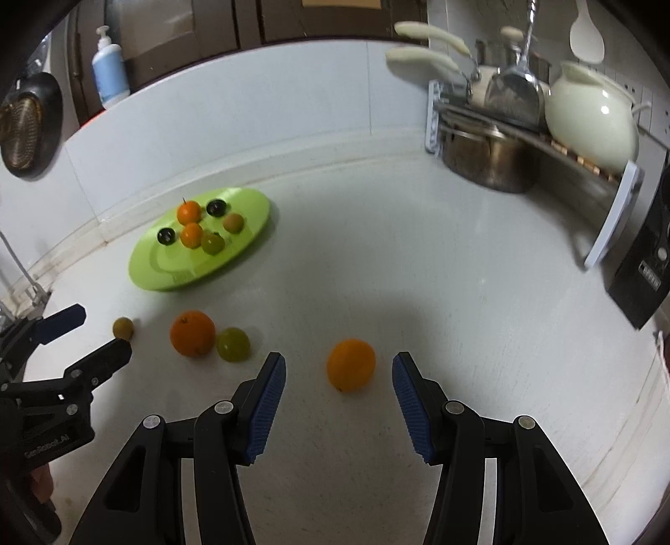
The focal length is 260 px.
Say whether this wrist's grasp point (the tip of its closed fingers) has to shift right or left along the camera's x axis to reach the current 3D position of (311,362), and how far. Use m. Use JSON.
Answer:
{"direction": "left", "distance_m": 0.022}

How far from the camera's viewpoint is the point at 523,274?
0.231 metres

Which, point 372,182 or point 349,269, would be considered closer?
point 349,269

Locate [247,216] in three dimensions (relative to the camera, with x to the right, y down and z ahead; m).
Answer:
(-0.120, -0.094, 0.316)

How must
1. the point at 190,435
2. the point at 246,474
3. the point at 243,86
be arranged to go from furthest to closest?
the point at 243,86 > the point at 246,474 > the point at 190,435

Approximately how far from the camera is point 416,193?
351 millimetres

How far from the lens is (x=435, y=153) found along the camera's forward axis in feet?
1.521

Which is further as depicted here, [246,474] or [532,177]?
[532,177]

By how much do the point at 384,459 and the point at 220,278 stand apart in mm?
229

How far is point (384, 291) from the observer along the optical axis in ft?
0.757

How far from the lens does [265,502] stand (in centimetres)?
11.8

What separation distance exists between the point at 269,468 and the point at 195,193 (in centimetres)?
43.9

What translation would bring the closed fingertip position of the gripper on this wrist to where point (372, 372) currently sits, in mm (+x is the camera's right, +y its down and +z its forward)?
(20, 18, 32)

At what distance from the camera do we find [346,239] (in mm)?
285

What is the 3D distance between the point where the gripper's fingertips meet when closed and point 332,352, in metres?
0.040

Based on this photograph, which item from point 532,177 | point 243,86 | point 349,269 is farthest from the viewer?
point 532,177

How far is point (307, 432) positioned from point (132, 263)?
314mm

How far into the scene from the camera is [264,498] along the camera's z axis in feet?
0.394

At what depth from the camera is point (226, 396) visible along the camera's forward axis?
0.171 meters

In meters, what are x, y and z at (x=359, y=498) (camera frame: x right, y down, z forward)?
(0.013, 0.129, 0.120)

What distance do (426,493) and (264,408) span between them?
0.402 ft

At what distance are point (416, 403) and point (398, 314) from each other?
0.135 metres

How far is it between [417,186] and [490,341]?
0.272 m

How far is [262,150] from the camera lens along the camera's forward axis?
1.286 ft

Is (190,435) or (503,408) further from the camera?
(503,408)

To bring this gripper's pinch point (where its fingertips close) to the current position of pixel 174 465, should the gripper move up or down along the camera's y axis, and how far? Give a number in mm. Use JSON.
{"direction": "down", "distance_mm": 20}

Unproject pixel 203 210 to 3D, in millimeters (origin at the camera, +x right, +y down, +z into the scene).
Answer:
(-212, -121, 352)
